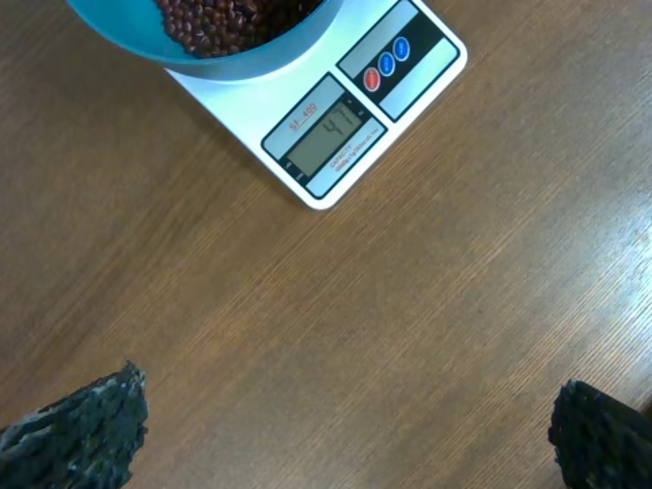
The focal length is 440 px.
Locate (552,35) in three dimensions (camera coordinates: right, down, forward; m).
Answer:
(0.163, -0.150, 0.304)

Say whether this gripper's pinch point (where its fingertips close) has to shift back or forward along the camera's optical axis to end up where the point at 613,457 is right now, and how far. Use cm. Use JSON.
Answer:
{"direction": "back", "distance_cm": 2.0}

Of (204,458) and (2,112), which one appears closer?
(204,458)

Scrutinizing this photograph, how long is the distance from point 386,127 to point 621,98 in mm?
171

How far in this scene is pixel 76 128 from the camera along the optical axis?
0.333 metres

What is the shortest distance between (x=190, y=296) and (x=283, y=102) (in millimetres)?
148

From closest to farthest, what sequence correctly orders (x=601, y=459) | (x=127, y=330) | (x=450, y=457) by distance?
(x=601, y=459)
(x=450, y=457)
(x=127, y=330)

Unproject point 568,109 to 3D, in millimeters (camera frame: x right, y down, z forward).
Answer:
(172, -96, 300)

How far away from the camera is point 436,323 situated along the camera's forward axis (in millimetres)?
299

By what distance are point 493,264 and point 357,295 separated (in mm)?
97

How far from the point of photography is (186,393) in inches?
12.30

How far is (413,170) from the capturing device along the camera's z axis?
1.009 ft

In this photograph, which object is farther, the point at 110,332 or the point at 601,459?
the point at 110,332

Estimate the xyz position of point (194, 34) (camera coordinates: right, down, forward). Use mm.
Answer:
(-82, -133, 283)

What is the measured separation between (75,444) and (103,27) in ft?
0.722

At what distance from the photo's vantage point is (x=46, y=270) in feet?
1.075

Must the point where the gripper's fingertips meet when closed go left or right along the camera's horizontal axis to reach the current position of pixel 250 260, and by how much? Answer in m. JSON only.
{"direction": "left", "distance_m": 0.058}

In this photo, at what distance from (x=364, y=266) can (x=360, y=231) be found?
0.081 feet

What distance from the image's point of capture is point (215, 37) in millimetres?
282

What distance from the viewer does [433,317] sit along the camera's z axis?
0.300 m

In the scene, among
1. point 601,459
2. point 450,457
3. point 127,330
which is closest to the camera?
point 601,459

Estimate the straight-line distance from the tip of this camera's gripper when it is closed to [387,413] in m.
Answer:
0.222

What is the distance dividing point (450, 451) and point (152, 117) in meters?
0.315

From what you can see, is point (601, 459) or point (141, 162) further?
point (141, 162)

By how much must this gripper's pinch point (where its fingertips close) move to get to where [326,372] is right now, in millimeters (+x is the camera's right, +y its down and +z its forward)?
(-5, 54, 209)

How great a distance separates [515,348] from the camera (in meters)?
0.293

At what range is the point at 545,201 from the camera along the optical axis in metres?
0.298
